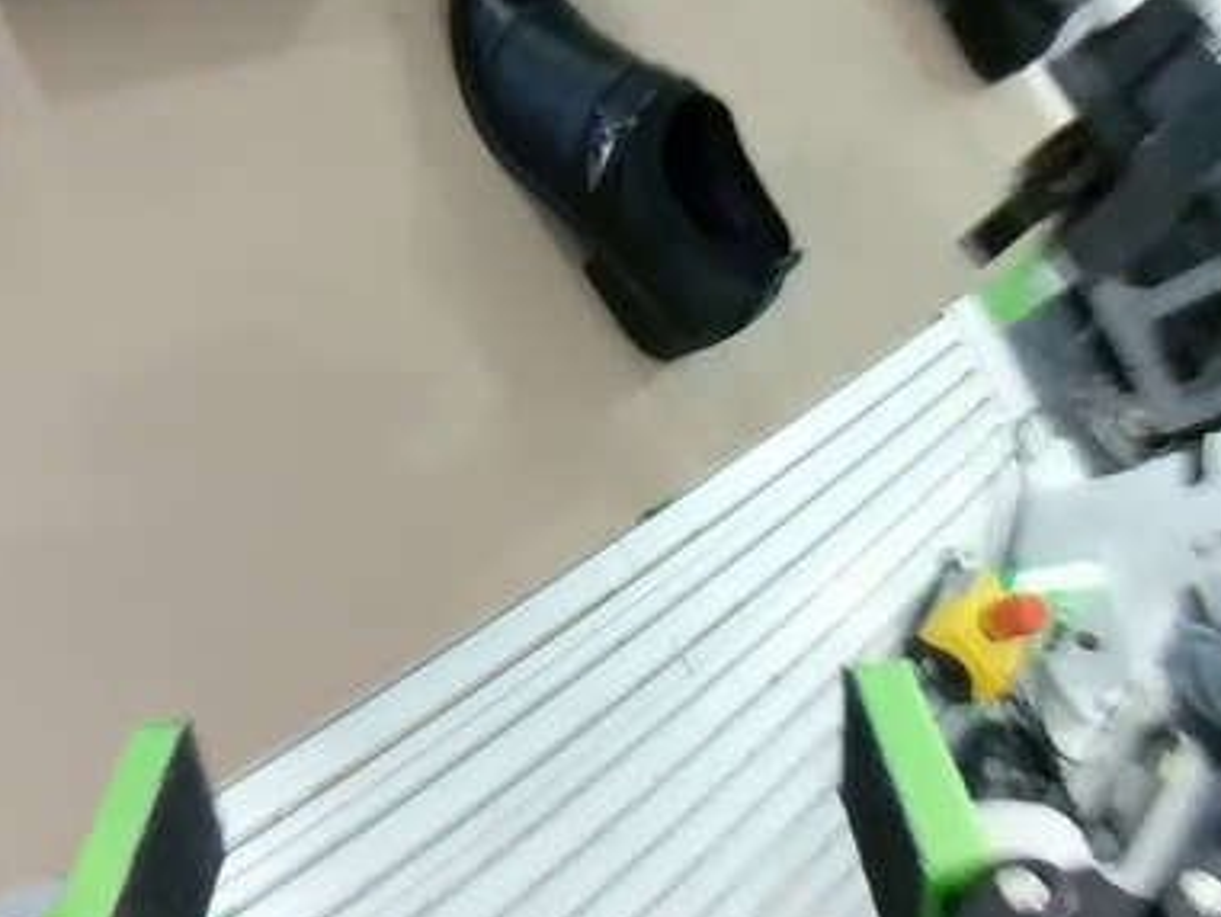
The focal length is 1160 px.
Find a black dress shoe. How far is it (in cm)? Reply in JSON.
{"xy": [607, 133], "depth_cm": 58.4}
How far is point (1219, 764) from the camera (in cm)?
238.1
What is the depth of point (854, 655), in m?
0.842
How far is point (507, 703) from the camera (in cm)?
68.7
